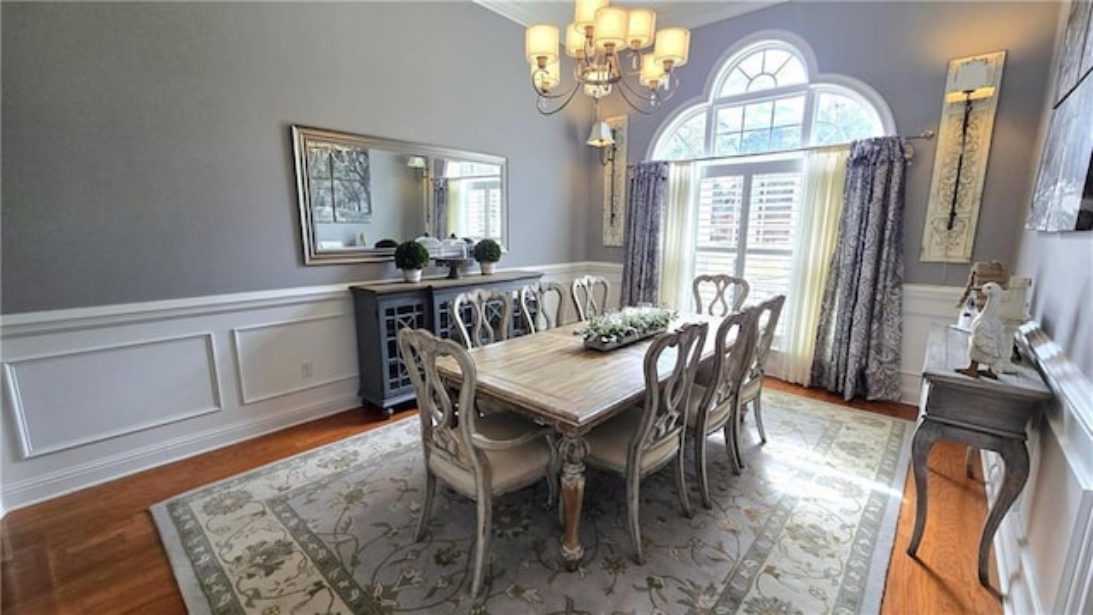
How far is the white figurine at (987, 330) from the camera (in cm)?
166.9
